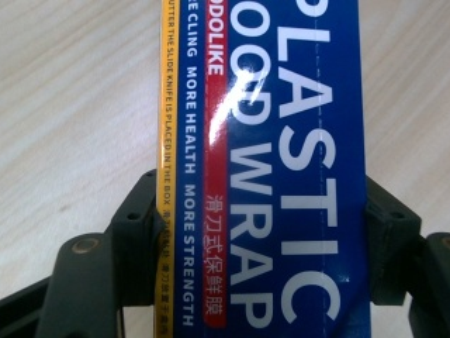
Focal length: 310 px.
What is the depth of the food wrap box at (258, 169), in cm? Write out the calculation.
True size: about 5.5 cm
Opposite edges: (158, 169), (363, 169)
Size in the image = 363 - 158 = 205 px
Distance from the camera = focal length * true size / size in the image = 310 * 5.5 / 205 = 8.3 cm
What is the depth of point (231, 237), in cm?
7.8
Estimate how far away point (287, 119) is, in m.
0.083
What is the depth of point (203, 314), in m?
0.075
